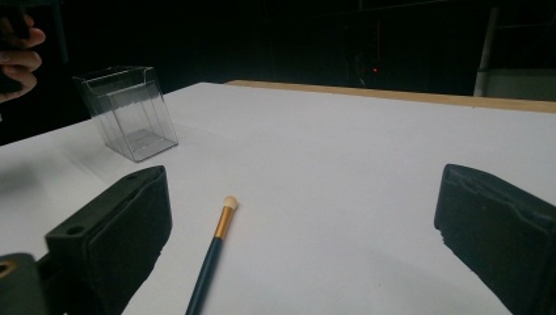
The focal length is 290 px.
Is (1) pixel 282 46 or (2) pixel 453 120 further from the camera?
(1) pixel 282 46

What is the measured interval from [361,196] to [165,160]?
229 mm

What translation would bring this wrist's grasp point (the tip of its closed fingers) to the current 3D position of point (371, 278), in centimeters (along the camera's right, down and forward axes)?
(4.3, 6.0, 4.4)

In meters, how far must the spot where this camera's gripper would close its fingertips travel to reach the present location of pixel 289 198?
0.126

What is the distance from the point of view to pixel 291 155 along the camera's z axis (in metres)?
0.302

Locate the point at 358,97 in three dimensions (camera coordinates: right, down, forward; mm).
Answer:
(125, -91, 438)

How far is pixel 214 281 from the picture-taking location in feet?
0.562

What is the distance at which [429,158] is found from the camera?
25.8 centimetres

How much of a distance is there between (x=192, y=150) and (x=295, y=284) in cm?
23.6

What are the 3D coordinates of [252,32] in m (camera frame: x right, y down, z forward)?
(-0.136, -0.682, 1.550)

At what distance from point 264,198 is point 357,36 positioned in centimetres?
202.0

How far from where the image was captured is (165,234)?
87 millimetres

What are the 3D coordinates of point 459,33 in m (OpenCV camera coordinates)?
(0.910, -0.618, 1.412)

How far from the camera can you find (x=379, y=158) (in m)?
0.271

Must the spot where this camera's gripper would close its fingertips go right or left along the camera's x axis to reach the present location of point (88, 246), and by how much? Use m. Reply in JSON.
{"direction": "left", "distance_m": 0.046}

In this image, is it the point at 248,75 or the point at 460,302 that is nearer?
the point at 460,302

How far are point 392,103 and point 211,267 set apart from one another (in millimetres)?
333

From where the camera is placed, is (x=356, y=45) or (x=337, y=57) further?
(x=356, y=45)

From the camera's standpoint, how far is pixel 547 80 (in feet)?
4.095

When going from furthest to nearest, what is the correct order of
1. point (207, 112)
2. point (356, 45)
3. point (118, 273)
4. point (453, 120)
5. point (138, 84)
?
point (356, 45) > point (207, 112) > point (138, 84) > point (453, 120) > point (118, 273)

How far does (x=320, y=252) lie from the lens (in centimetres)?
17.9

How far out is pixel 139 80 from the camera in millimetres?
358

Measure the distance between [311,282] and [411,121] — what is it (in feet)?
0.821

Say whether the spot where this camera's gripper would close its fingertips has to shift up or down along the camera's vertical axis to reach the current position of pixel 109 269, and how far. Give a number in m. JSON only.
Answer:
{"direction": "down", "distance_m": 0.018}

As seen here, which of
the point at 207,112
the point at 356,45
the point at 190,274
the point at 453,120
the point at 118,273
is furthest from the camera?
the point at 356,45

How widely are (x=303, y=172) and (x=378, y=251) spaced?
111mm

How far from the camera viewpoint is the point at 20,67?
0.331 meters
